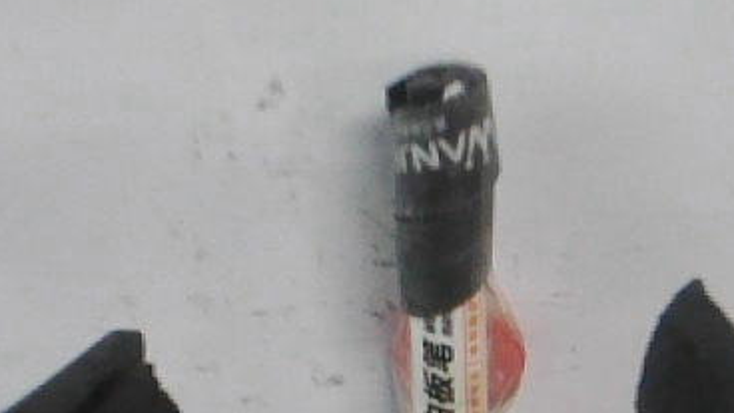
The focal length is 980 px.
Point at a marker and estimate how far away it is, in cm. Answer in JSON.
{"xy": [439, 104], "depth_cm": 18.2}
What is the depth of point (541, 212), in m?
0.218
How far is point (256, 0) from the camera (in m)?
0.205
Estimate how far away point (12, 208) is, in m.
0.224
